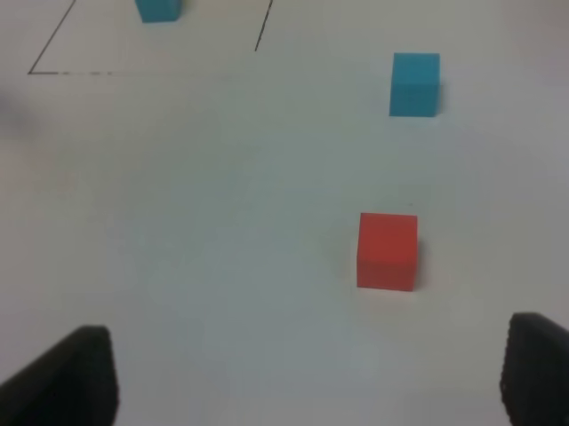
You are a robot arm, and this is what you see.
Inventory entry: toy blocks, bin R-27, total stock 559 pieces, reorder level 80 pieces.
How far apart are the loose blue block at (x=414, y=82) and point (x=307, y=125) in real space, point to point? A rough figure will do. Around 0.10 m
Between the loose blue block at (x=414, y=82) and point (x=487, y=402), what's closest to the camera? Point (x=487, y=402)
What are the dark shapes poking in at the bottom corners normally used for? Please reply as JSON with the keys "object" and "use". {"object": "gripper fingers", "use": "grasping and holding objects"}
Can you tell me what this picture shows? A gripper's view of a pale tabletop with a few coloured blocks on it, some thin dark lines near the top, and the gripper's dark fingers at the lower corners.
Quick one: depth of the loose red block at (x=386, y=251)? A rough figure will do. Around 0.37 m
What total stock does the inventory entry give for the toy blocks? 559 pieces
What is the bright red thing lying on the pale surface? It is a plain red block.
